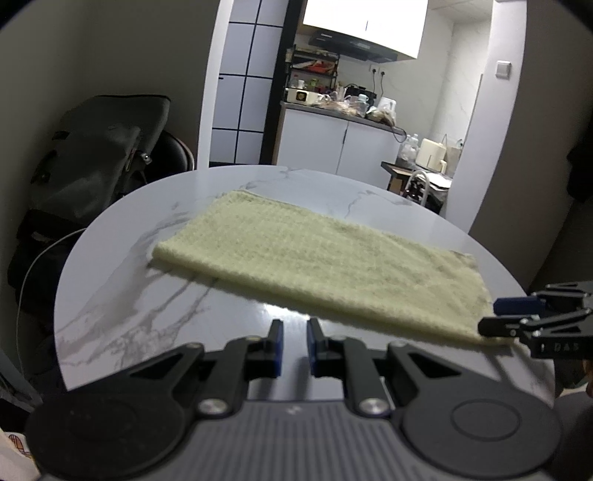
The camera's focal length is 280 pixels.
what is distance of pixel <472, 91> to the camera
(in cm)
170.0 cm.
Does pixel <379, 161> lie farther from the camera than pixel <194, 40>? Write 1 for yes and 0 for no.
1
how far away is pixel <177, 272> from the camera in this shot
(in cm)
20.9 cm.
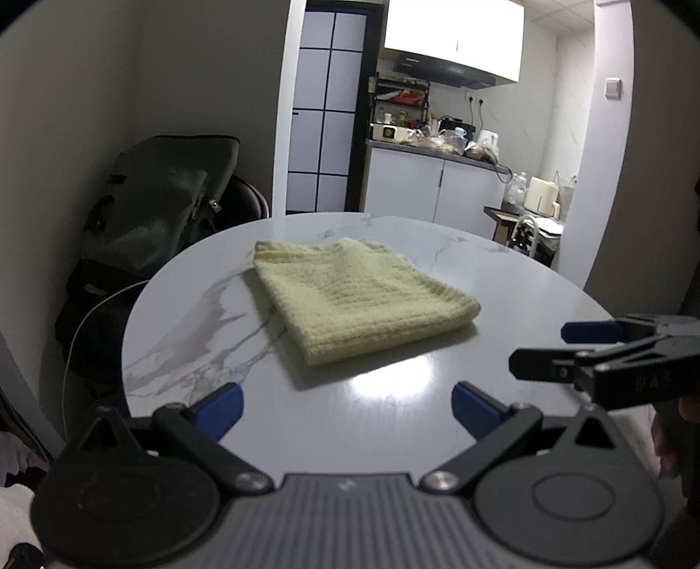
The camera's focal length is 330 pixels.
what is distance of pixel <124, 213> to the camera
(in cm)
58.4 cm.
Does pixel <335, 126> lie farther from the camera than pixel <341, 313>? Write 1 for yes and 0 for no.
1
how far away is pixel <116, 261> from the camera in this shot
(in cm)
56.9 cm.
